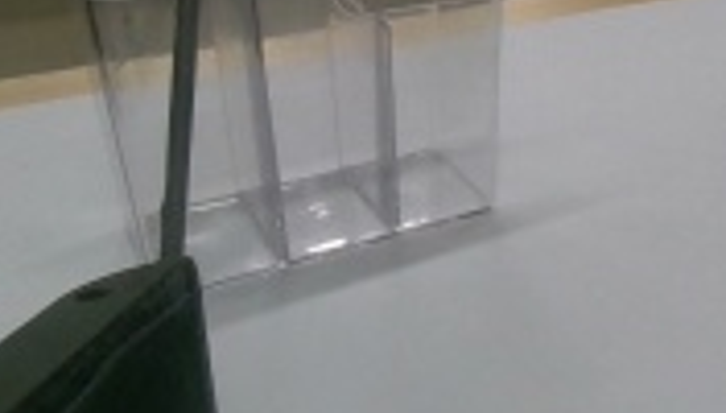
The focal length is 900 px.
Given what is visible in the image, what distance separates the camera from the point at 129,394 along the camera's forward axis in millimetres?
79

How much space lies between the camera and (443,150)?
1.052 feet

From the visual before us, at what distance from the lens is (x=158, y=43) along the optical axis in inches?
10.56

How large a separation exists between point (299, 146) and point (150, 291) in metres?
0.214

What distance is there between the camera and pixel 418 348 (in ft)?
0.915

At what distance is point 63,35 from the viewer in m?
1.534

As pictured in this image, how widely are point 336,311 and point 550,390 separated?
7.8cm

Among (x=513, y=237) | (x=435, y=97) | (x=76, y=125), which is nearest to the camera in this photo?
(x=435, y=97)

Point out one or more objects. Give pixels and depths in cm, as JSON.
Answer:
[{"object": "organiser", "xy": [286, 88], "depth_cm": 28.7}]

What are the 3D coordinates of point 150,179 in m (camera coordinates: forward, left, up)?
(0.289, 0.062, 0.008)

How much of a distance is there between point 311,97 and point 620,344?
12.5 cm

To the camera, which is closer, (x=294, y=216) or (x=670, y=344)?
(x=670, y=344)

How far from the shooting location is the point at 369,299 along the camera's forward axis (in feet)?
0.995

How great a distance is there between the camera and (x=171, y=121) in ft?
0.922

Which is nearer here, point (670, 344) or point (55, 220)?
point (670, 344)

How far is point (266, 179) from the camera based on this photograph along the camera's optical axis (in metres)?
0.300

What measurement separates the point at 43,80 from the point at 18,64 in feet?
3.465

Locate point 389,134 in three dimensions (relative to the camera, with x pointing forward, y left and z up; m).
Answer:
(0.309, -0.010, 0.024)
